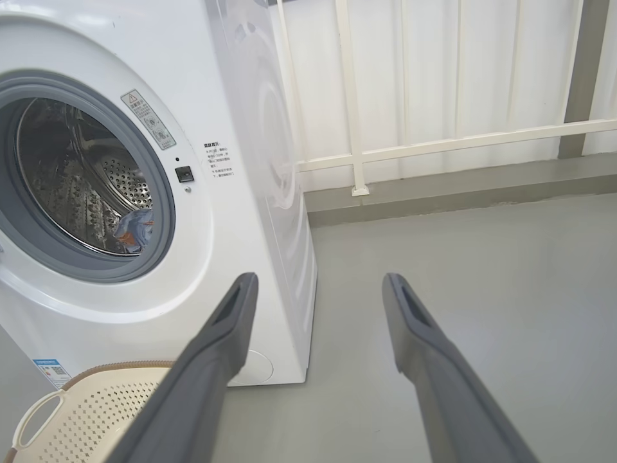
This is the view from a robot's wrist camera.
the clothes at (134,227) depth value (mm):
619
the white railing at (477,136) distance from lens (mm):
1145
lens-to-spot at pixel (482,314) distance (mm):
697
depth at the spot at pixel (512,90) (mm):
1069
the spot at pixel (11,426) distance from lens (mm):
648
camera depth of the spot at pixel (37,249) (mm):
516
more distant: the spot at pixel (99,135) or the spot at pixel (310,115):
spot at pixel (310,115)
